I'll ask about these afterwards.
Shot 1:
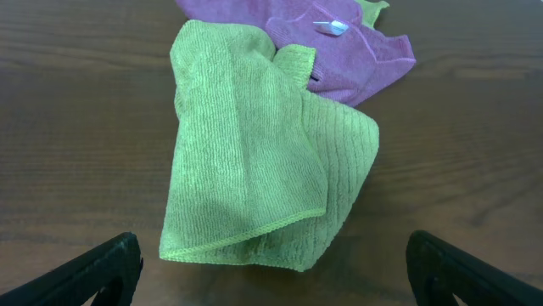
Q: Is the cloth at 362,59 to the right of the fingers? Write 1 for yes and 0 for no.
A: 1
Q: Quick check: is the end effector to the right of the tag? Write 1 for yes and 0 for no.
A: 0
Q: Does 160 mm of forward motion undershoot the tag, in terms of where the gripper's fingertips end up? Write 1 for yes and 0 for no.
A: 1
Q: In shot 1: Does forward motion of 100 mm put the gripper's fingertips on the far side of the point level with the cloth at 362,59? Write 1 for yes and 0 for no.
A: 0
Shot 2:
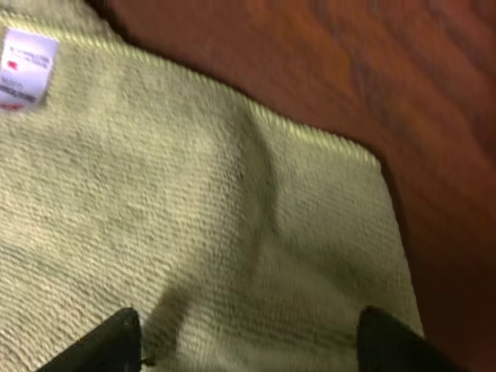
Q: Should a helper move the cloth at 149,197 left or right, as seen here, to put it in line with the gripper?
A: Right.
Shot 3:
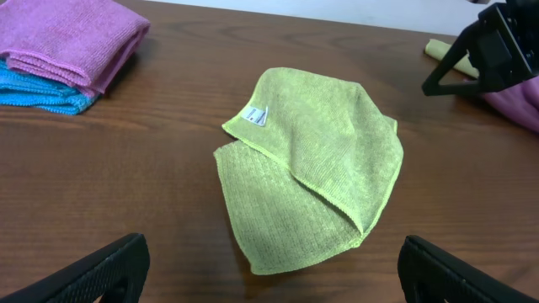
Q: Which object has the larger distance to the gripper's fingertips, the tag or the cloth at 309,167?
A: The tag.
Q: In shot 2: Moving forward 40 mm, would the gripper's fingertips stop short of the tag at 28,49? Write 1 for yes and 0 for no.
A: 1
